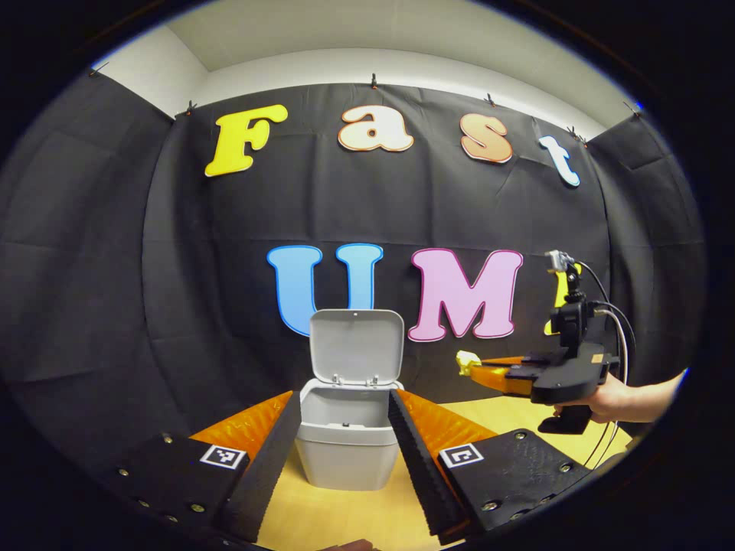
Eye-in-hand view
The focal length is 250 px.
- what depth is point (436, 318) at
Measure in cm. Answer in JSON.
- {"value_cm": 70.6}
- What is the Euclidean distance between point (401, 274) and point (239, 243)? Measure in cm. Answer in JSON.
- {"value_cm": 51.0}
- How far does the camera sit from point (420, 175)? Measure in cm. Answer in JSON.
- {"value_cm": 68.9}
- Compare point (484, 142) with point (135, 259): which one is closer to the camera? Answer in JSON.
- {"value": "point (135, 259)"}
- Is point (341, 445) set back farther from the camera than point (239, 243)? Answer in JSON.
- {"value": false}
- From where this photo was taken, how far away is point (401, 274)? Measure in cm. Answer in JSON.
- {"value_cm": 70.4}
